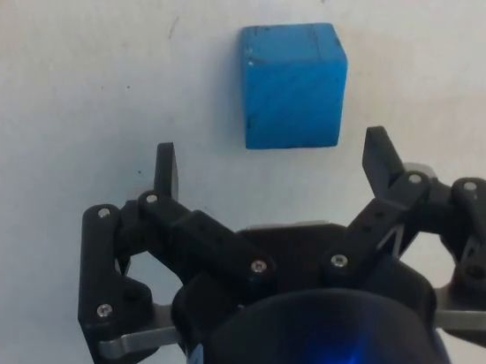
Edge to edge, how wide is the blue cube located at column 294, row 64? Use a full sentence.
Side to side, the width of the blue cube located at column 294, row 64 is about 4.8cm.

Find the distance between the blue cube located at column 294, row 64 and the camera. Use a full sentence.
The z-distance from the camera to the blue cube located at column 294, row 64 is 25.5cm.

